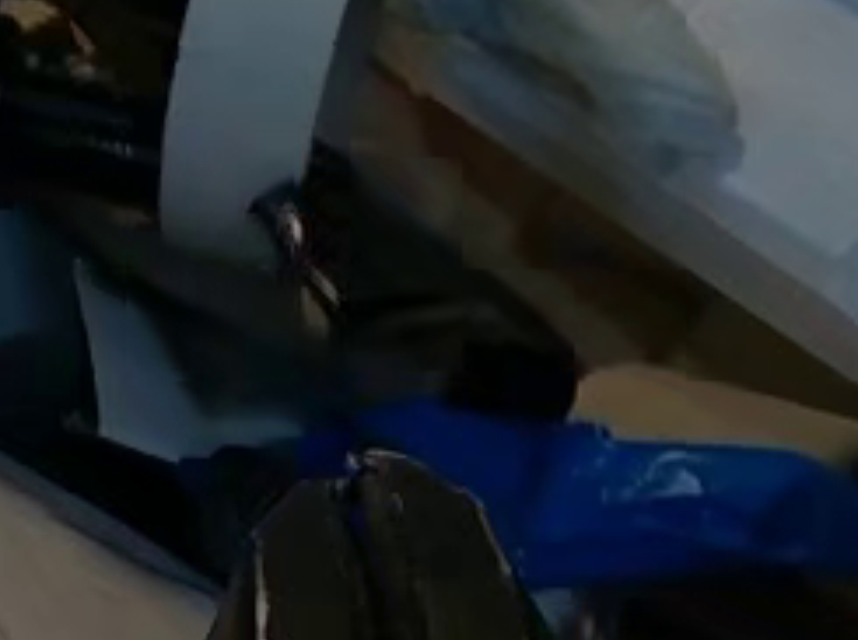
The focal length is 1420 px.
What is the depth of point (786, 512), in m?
0.203
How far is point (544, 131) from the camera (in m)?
0.269
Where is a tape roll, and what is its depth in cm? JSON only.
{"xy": [281, 19], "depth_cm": 22.1}
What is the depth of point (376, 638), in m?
0.081
